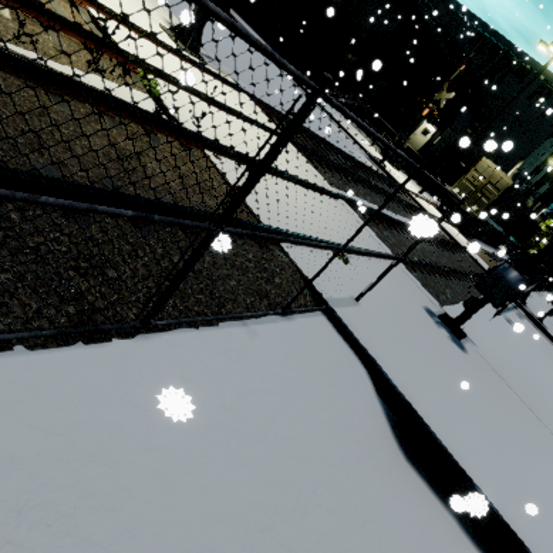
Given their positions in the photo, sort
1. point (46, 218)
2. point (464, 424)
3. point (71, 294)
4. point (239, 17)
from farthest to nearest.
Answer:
1. point (239, 17)
2. point (464, 424)
3. point (46, 218)
4. point (71, 294)

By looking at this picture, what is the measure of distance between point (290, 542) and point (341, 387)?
2228mm

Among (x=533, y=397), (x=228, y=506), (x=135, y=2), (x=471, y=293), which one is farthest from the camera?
(x=471, y=293)

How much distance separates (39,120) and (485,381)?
26.7 feet

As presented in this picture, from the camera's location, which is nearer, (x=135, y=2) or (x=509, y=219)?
(x=135, y=2)

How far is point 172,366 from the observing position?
11.1 feet

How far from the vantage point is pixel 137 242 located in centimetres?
412

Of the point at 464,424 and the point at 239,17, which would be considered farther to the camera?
the point at 239,17

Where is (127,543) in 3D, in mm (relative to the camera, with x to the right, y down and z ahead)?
(-791, 1417, 2235)

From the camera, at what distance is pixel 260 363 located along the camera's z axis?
4231 mm

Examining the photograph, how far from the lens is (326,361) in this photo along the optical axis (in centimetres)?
516

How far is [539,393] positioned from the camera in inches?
486

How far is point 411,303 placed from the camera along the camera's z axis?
9036mm

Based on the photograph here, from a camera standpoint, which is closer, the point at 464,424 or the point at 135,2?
the point at 464,424

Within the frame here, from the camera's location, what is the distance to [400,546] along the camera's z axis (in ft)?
13.1

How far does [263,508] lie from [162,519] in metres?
0.83

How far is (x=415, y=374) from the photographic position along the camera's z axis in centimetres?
631

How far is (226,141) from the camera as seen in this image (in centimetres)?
865

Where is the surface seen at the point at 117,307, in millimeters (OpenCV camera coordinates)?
(-1222, 252, 3425)

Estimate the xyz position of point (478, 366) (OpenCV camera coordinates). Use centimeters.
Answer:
(396, 181, 898)

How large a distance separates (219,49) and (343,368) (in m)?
17.3

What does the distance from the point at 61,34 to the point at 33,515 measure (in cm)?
726

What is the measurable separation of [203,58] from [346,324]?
31.9 feet
